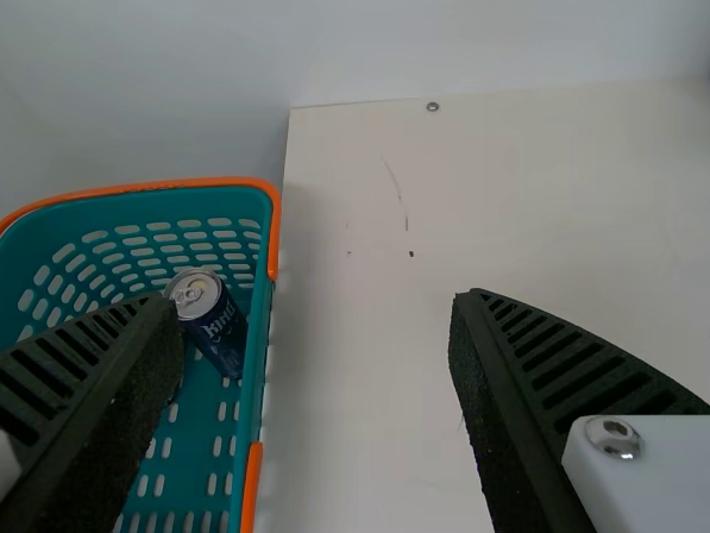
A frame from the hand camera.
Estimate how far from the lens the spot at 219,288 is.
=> In camera coordinates, the spot at 219,288 has a depth of 0.423 m.
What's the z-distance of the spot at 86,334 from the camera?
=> Measured from the camera, the spot at 86,334 is 0.097 m away.
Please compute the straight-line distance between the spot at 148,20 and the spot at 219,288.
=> A string stretched from the spot at 148,20 to the spot at 219,288 would measure 0.290 m.
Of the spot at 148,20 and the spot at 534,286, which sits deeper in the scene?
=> Out of the spot at 148,20 and the spot at 534,286, the one further from the camera is the spot at 148,20.
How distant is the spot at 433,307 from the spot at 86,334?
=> Taking depth into account, the spot at 86,334 and the spot at 433,307 are 0.329 m apart.
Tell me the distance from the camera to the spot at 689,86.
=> In camera coordinates, the spot at 689,86 has a depth of 0.523 m.
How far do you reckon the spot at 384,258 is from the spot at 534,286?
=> The real-world distance between the spot at 384,258 and the spot at 534,286 is approximately 0.133 m.
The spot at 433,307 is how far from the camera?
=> The estimated depth of the spot at 433,307 from the camera is 0.401 m.
